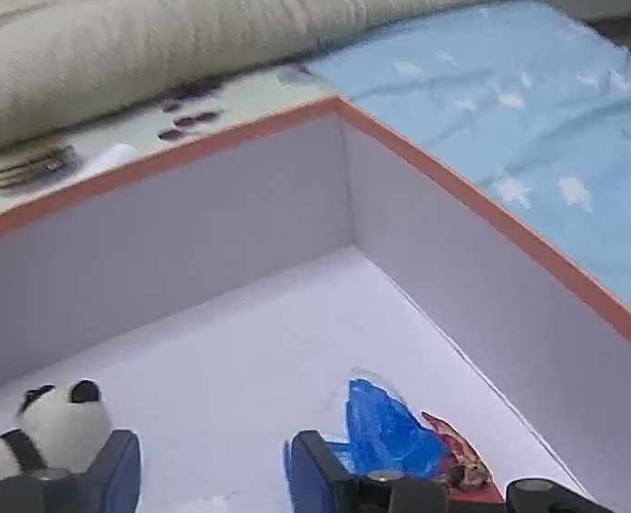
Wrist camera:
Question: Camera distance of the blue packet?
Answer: Roughly 0.309m from the viewpoint.

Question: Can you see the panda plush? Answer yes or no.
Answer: yes

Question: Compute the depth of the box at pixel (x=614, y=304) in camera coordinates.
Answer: The depth is 0.254m.

